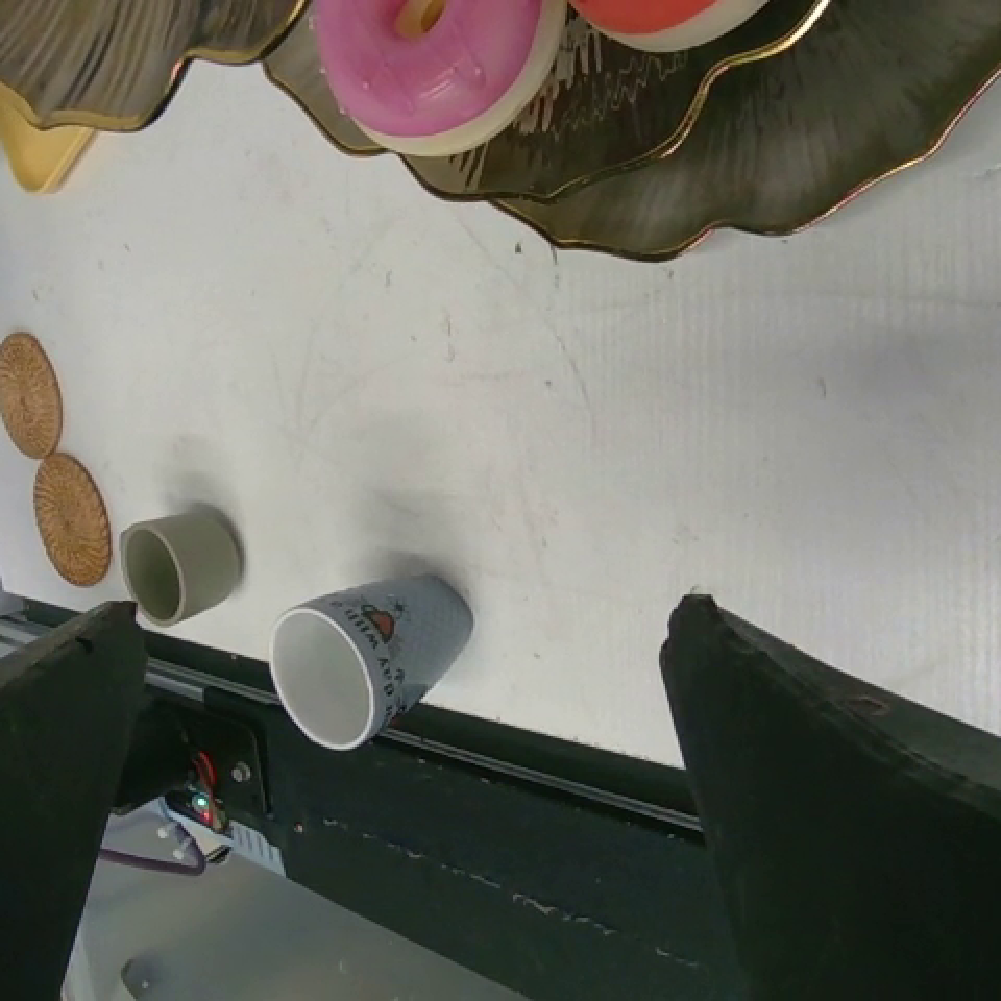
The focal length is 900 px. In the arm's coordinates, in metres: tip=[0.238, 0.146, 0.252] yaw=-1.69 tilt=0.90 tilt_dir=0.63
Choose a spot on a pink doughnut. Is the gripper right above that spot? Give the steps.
Pink doughnut: pixel (436, 63)
Going straight down, the gripper lands at: (839, 419)
Offset right in the image ≈ -0.063 m
Offset up in the image ≈ 0.104 m
Image right, in the arm's axes = (cos(yaw), sin(yaw)) = (cos(-1.69), sin(-1.69)) = (-0.119, -0.993)
Image up, in the arm's axes = (-sin(yaw), cos(yaw)) = (0.993, -0.119)
Move = offset right × image right + offset up × image up = -0.063 × (-0.119, -0.993) + 0.104 × (0.993, -0.119) = (0.111, 0.050) m
New position = tip + move = (0.238, 0.146) + (0.111, 0.050) = (0.349, 0.196) m
Distance to move = √(0.111² + 0.050²) = 0.122 m
Lined up (within 0.02 m)? 0.122 ≥ 0.02, so no
